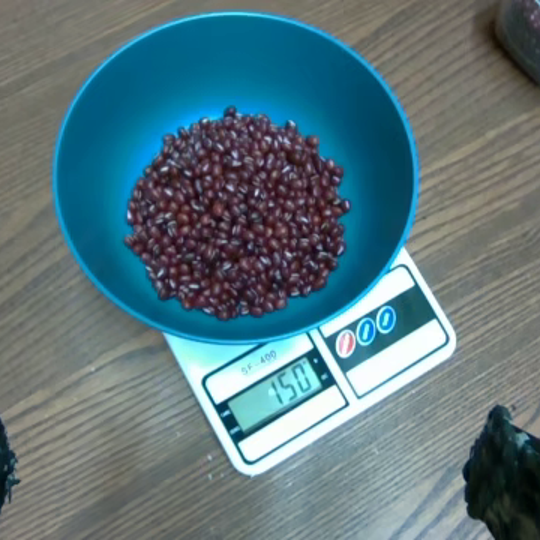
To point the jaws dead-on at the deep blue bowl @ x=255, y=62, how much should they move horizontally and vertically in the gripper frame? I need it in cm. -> right: 0.4 and up: 5.8
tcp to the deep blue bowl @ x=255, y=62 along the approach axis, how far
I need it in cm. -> 22.4
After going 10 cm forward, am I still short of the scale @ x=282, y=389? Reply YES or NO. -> YES
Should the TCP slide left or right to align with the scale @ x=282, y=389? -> right
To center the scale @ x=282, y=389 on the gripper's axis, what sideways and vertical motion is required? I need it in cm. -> right: 2.0 and down: 11.1
